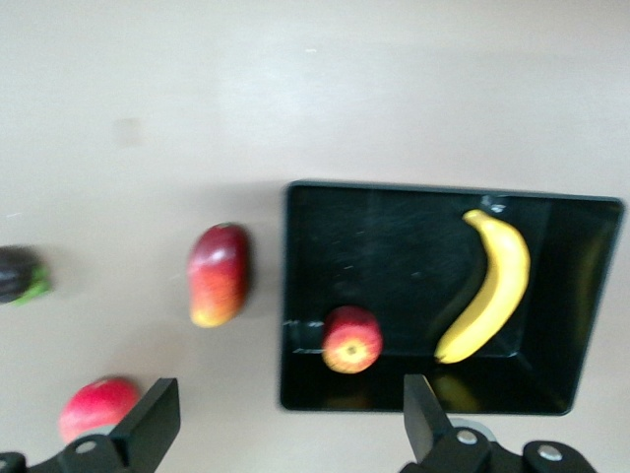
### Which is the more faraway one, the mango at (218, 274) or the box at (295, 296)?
box

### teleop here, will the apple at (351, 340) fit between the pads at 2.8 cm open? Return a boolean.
false

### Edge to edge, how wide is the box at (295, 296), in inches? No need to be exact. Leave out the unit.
13

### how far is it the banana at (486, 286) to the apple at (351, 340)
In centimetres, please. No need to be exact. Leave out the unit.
18

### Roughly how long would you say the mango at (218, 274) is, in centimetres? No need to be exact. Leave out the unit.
11

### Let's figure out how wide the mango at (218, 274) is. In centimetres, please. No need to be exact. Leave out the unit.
7

